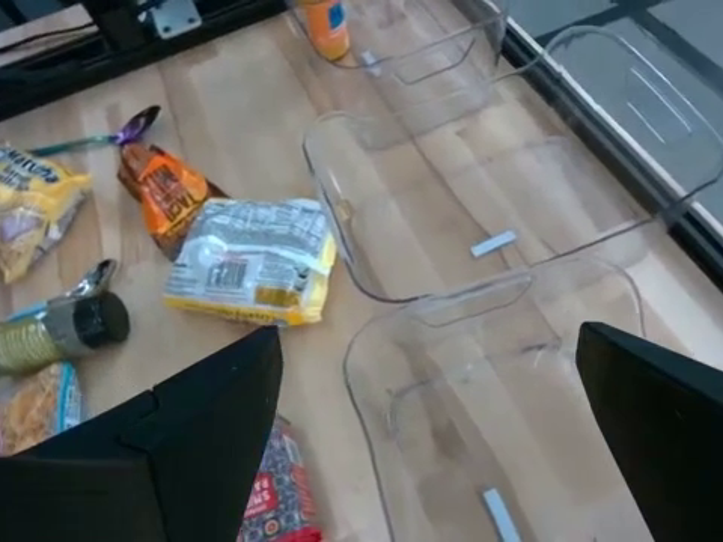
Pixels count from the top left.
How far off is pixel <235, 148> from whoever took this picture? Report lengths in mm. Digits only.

512

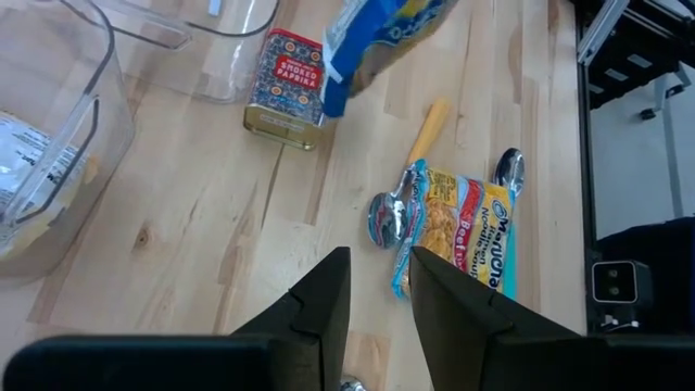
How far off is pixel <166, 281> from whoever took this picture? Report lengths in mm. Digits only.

261

